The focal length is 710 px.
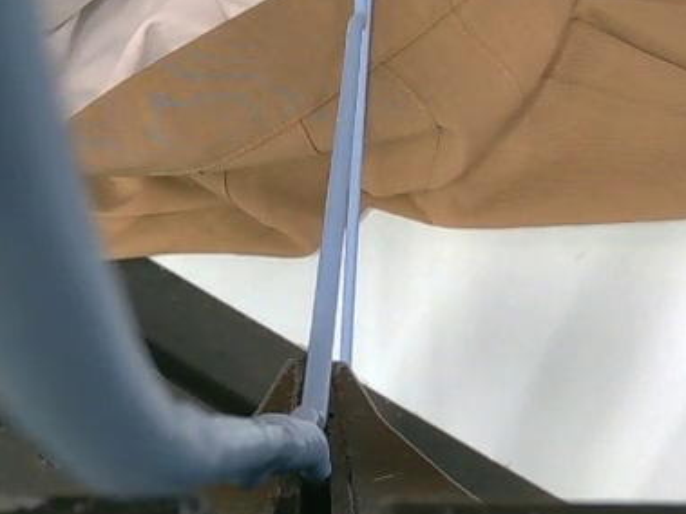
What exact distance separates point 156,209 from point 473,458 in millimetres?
174

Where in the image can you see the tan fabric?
(552,60)

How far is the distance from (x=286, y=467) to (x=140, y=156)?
0.545ft

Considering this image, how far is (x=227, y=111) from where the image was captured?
0.776 feet

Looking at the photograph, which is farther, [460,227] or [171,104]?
[460,227]

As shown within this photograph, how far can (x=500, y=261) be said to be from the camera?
31.0 centimetres

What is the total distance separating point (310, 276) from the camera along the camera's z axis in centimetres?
31.8

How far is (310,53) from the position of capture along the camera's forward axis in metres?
0.244

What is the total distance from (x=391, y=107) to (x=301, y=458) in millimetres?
181

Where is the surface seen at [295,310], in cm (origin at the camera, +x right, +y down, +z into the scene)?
(-2.1, 2.4, 31.7)

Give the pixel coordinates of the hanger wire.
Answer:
(341, 187)

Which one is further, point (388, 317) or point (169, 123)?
point (388, 317)

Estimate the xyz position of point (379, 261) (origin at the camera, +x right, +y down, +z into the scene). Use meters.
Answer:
(0.016, 0.002, 0.316)

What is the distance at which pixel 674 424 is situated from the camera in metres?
0.294

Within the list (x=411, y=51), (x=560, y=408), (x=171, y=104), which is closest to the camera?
(x=171, y=104)

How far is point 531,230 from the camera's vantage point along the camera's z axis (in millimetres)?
311

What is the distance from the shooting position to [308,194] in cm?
29.9

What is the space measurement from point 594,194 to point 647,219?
0.024 m

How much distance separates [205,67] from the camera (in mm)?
231
